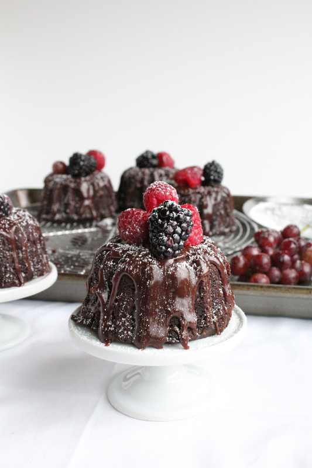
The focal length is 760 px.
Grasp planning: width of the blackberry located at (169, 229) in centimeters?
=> 2.2
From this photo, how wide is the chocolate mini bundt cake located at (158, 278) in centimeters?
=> 8.5
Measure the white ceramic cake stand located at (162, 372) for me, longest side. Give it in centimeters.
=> 9.5
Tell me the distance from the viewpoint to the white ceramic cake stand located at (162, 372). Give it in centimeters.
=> 45.0
